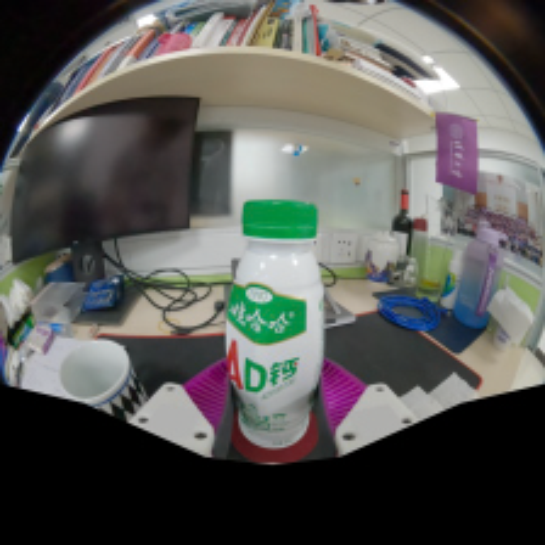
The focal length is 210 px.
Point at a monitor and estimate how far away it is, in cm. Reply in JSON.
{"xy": [115, 169], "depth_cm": 30.2}
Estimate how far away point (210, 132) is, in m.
0.432
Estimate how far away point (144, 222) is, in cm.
37.9
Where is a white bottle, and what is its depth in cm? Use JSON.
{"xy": [276, 310], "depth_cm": 9.8}
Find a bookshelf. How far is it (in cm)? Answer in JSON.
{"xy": [361, 103], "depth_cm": 34.6}
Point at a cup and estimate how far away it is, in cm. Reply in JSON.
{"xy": [108, 368], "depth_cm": 13.5}
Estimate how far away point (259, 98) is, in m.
0.374
